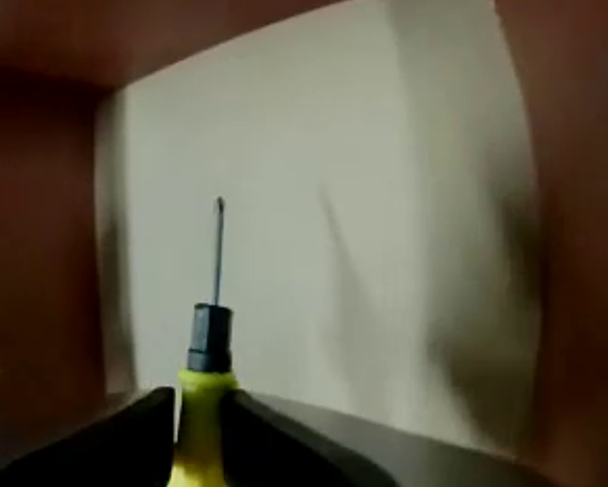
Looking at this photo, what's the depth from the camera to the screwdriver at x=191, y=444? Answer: Roughly 0.093 metres.
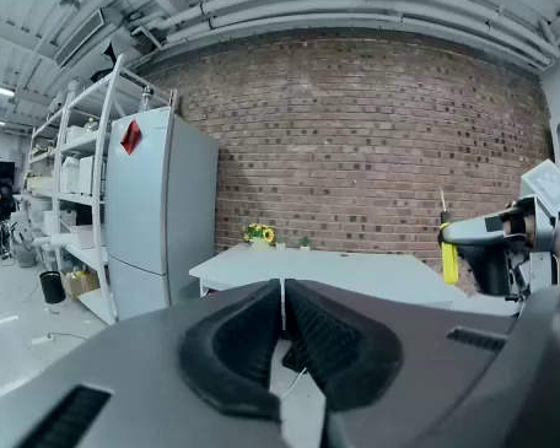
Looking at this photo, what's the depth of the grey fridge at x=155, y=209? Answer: Roughly 0.782 metres.
